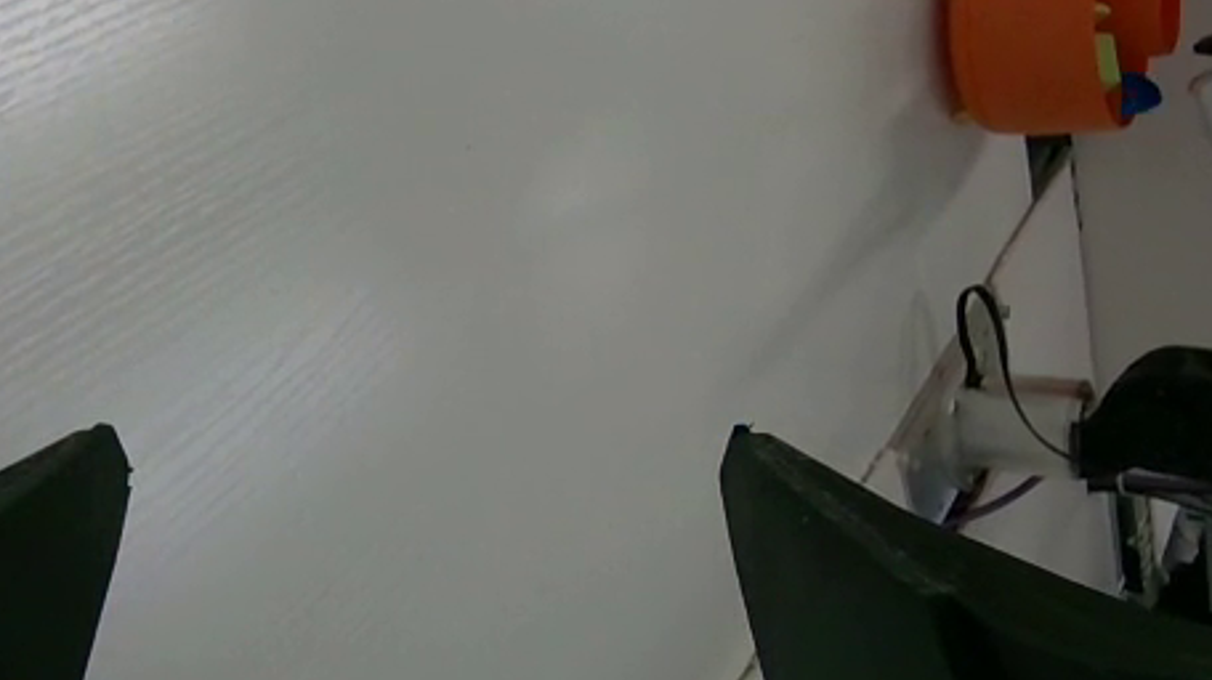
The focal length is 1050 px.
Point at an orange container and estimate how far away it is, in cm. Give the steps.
Pixel: (1021, 1)
Opposite edges: (946, 16), (1092, 9)
Size in pixels = √((1092 - 946)² + (16 - 9)²) = 146 px
Actual size ≈ 8.2 cm
Distance from the camera = focal length · actual size / size in pixels = 1050 · 8.2 / 146 = 59.0 cm
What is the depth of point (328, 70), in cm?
32.2
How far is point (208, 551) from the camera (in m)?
0.299
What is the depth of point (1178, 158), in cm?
82.3
